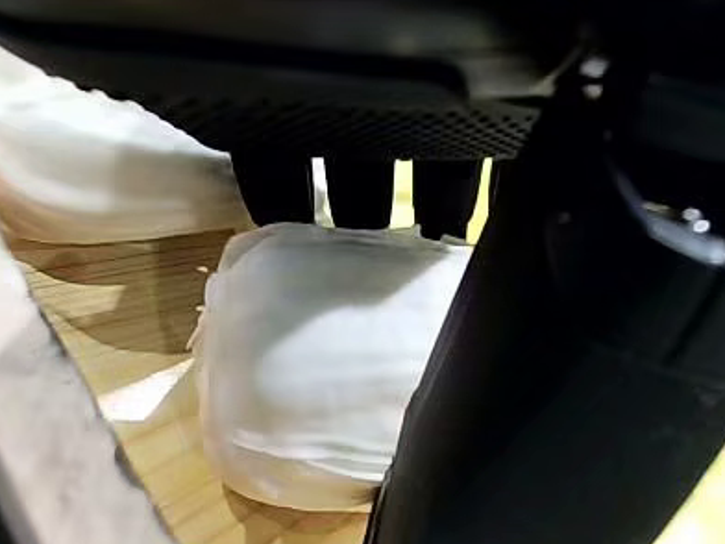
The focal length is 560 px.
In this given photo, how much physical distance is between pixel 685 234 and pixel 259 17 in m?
0.039

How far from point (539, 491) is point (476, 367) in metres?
0.014

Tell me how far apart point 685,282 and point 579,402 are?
1.4cm

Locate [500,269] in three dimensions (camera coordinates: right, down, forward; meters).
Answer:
(0.013, 0.000, 0.052)

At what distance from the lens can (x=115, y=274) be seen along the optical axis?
164 mm

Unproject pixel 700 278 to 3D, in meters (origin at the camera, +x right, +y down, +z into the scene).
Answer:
(0.026, 0.001, 0.042)

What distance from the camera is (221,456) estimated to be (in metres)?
0.109

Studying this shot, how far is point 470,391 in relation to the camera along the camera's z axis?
5.4 centimetres

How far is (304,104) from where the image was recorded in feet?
0.223

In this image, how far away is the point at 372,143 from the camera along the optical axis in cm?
8.5

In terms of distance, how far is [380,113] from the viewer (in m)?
0.071

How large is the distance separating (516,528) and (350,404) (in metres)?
0.047

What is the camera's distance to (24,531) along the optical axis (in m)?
0.088

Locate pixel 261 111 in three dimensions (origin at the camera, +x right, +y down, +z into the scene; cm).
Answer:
(-1.2, -1.9, 7.2)

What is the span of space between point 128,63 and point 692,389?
0.197 ft

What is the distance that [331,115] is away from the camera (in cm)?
7.4

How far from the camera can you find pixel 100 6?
0.052 meters
